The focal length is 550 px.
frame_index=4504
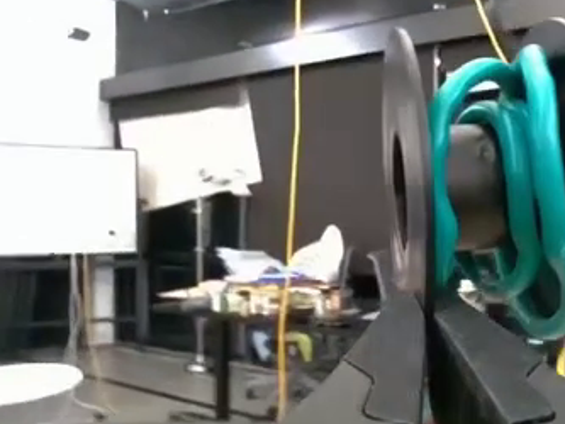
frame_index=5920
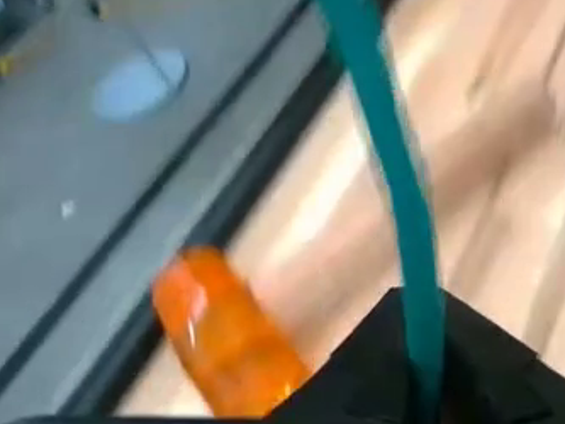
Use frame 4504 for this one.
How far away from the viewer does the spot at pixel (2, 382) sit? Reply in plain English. The depth of the spot at pixel (2, 382) is 6.3 ft.
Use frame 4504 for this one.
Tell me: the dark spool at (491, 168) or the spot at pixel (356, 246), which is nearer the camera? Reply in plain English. Of the dark spool at (491, 168) and the spot at pixel (356, 246), the one in front from the camera's view is the dark spool at (491, 168).
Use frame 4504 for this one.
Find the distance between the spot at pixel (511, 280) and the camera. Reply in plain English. The z-distance from the camera to the spot at pixel (511, 280) is 0.4 ft.
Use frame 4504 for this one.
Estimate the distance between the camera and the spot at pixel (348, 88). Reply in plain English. Along the camera's viewing axis, the spot at pixel (348, 88) is 12.1 ft out.
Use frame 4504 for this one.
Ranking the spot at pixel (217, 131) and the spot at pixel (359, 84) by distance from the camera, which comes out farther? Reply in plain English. Of the spot at pixel (217, 131) and the spot at pixel (359, 84), the one with the larger depth is the spot at pixel (217, 131).
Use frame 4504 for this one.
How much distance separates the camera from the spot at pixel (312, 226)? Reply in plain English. The depth of the spot at pixel (312, 226) is 12.5 ft.
